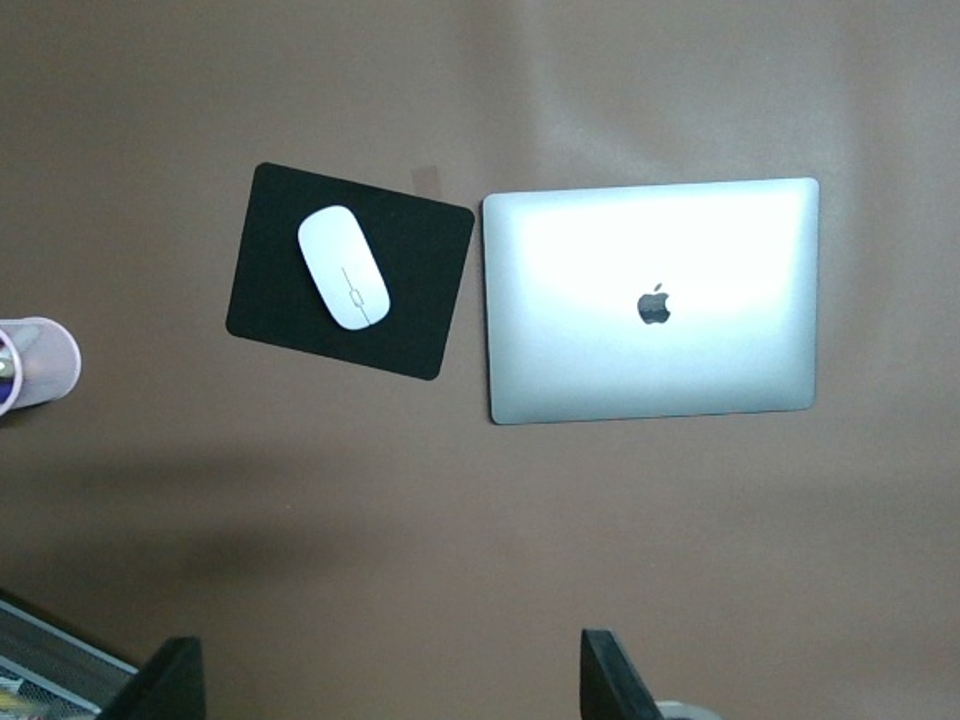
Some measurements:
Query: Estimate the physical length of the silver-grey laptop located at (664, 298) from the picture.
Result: 30.1 cm
